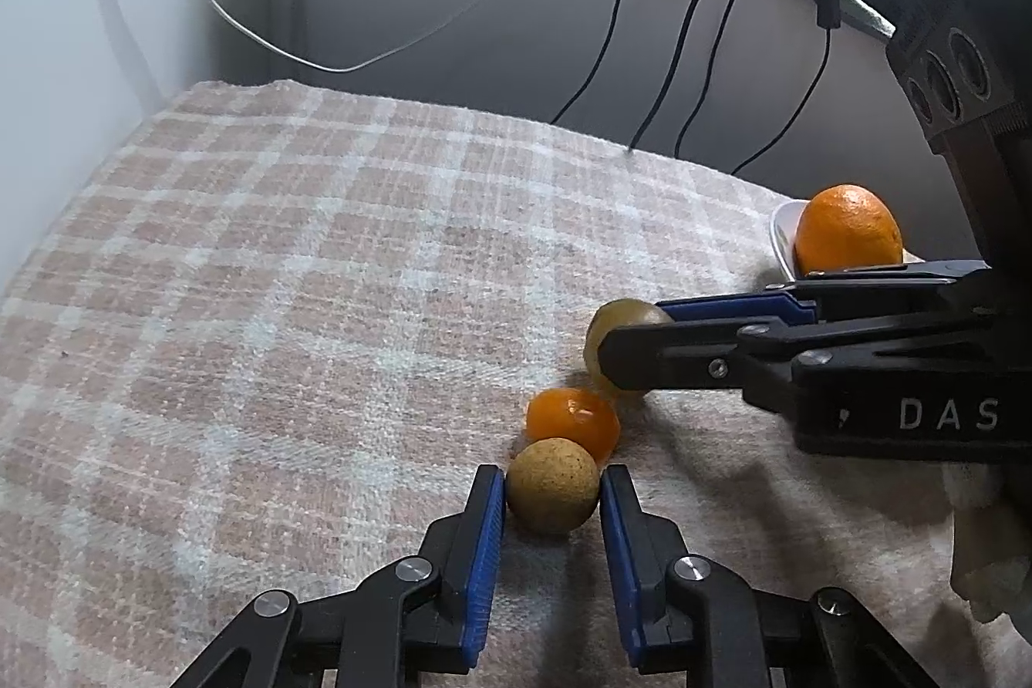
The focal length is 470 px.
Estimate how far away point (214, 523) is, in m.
0.099
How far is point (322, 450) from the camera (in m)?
0.124
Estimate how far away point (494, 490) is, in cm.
10.8
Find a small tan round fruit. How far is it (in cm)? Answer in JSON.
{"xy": [551, 486], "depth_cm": 11.0}
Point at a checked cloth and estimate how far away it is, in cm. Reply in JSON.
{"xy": [293, 278], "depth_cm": 15.7}
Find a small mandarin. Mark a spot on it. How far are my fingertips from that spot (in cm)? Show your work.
Where the fingertips would meet: pixel (552, 480), depth ≈ 13.1 cm
Small mandarin: pixel (572, 420), depth ≈ 13.5 cm
Forward = object depth − fingertip depth = 13.5 − 13.1 = 0.4 cm
Right of the fingertips ≈ 0.6 cm
Down from the fingertips ≈ -1.7 cm
Straight-line distance = √(forward² + right² + down²) = √(0.4² + 0.6² + (-1.7)²) = 1.8 cm
